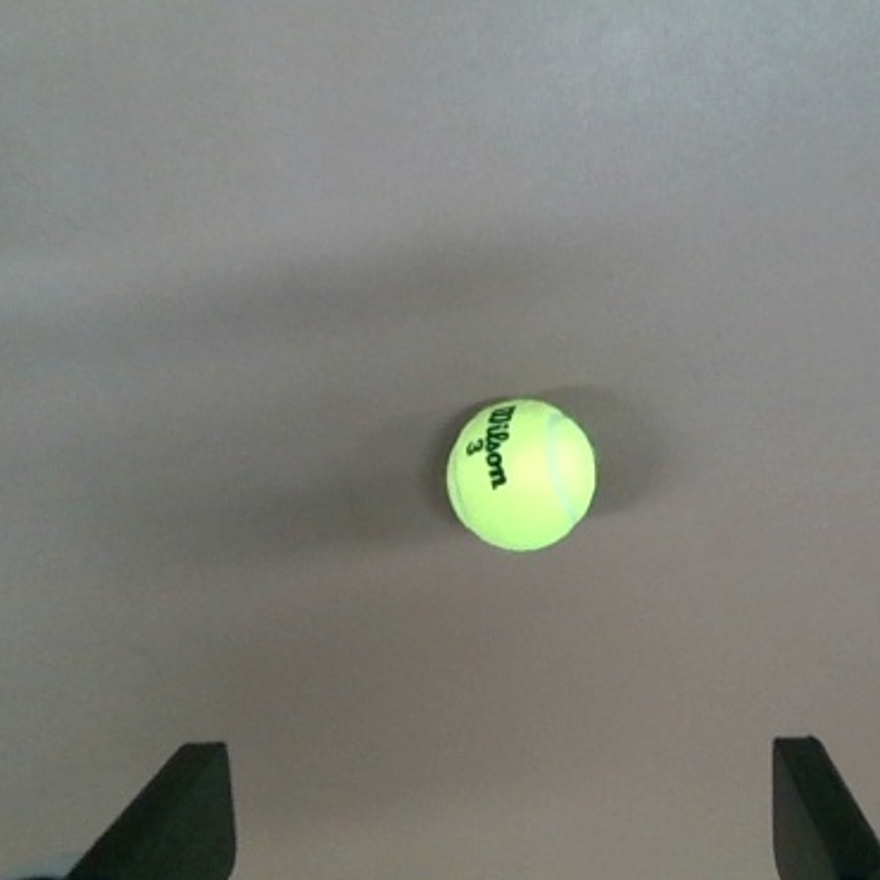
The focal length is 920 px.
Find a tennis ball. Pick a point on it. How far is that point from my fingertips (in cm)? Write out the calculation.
Where the fingertips would meet: pixel (503, 757), depth ≈ 16.4 cm
Tennis ball: pixel (519, 464), depth ≈ 40.2 cm
Ahead = object depth − fingertip depth = 40.2 − 16.4 = 23.8 cm
Right of the fingertips ≈ -0.9 cm
Down from the fingertips ≈ -4.1 cm
Straight-line distance = √(ahead² + right² + down²) = √(23.8² + (-0.9)² + (-4.1)²) = 24.2 cm
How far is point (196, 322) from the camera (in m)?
0.44
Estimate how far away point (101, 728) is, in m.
0.51
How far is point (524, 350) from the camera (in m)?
0.44
